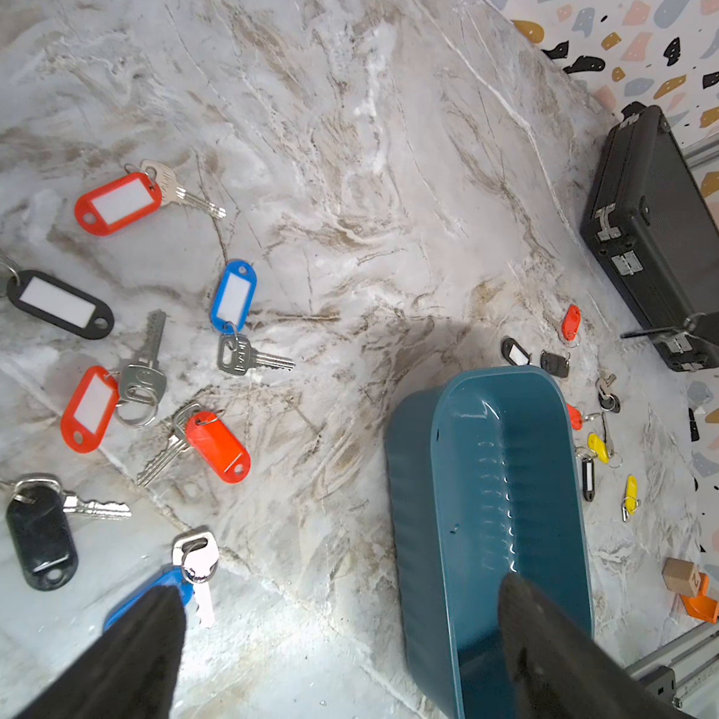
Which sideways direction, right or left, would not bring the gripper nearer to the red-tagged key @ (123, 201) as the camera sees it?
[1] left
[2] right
2

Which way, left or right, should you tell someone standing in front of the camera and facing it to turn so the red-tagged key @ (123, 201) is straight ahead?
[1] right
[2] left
1

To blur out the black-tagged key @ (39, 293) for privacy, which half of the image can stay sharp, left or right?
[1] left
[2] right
2

